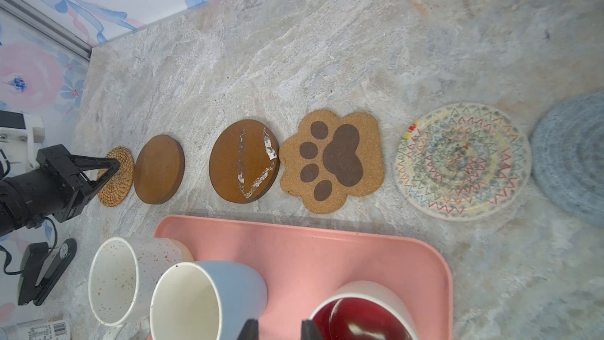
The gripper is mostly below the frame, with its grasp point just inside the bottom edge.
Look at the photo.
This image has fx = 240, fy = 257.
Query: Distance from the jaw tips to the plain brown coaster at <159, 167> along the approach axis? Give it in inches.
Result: The plain brown coaster at <159, 167> lies ahead of the gripper tips, along the gripper axis, by 13 inches.
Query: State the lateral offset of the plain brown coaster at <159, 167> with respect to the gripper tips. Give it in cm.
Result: Relative to the jaws, the side-to-side position of the plain brown coaster at <159, 167> is 21 centimeters left.
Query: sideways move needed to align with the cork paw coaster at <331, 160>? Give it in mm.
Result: Compared with the fingertips, the cork paw coaster at <331, 160> sits off to the side by 57 millimeters right.
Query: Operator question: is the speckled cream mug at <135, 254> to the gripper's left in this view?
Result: yes
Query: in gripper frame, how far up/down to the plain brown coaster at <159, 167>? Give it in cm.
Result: The up/down offset of the plain brown coaster at <159, 167> from the tool axis, in the gripper's frame, is 6 centimeters down.
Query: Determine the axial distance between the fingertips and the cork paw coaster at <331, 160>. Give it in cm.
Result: Ignoring sideways offset, the cork paw coaster at <331, 160> is ahead of the fingertips along the approach axis by 21 centimeters.
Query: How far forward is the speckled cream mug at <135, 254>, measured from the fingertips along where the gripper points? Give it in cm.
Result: Along where the gripper points, the separation between its tips and the speckled cream mug at <135, 254> is 15 centimeters.
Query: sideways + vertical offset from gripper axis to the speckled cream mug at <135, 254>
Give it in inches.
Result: Aligning the claw with the speckled cream mug at <135, 254> in the gripper's frame takes 6 inches left and 3 inches down.
